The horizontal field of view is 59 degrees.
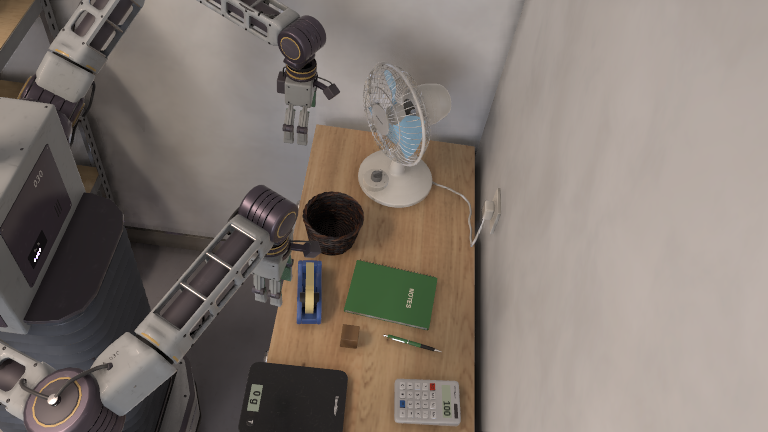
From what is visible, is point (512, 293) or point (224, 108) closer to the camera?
point (512, 293)

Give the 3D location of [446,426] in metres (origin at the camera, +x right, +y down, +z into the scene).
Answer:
(0.138, 0.464, 1.485)

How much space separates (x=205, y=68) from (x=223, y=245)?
1041 mm

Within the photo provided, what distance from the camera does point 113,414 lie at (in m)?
0.948

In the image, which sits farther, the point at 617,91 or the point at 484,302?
the point at 484,302

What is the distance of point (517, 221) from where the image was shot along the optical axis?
143.9 cm

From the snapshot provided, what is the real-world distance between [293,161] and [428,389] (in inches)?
38.82

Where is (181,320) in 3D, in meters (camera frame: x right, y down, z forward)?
(-0.296, 0.153, 0.986)

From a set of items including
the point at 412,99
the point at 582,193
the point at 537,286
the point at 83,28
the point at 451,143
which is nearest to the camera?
the point at 582,193

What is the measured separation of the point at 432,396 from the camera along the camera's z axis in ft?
4.935

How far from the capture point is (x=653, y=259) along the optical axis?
0.762 metres

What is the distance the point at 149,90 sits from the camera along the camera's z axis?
202.2 centimetres

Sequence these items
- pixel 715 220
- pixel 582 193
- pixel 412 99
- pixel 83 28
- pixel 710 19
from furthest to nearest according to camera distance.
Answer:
pixel 412 99 > pixel 83 28 > pixel 582 193 > pixel 710 19 > pixel 715 220

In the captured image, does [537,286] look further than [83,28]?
No

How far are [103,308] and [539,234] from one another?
903mm

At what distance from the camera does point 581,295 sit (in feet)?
3.218

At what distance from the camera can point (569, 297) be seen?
40.67 inches

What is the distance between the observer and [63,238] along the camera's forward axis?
139.3cm

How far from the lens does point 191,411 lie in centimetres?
203.6

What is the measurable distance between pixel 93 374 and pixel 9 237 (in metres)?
0.392

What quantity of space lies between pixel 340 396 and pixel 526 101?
77.4cm

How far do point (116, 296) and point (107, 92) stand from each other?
2.721 ft

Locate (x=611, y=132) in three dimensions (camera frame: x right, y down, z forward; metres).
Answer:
(0.320, -0.118, 0.949)
